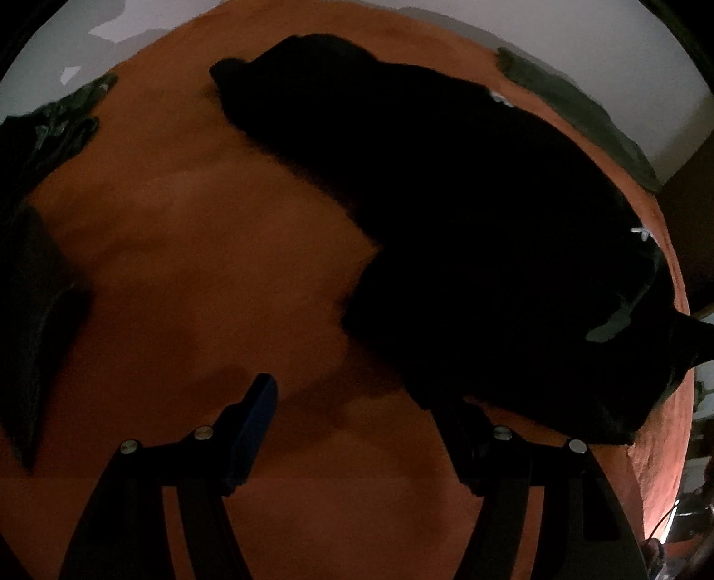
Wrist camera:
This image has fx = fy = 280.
Point <148, 353> — depth?
a: 22.2cm b: 12.5cm
b

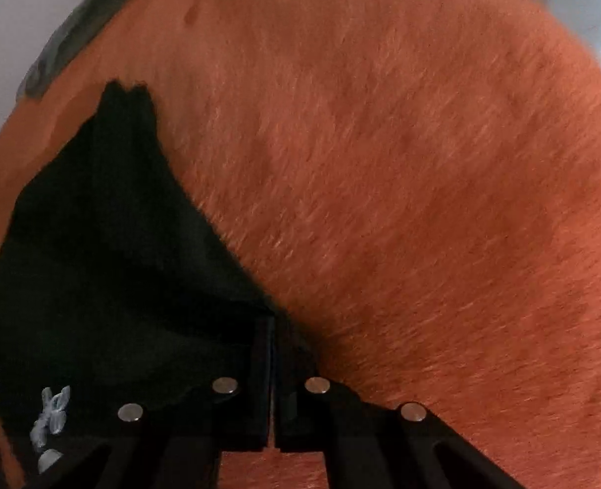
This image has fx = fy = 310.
Point <142, 365> — depth?
a: 14.0cm b: 23.2cm c: 5.2cm d: 8.5cm
a

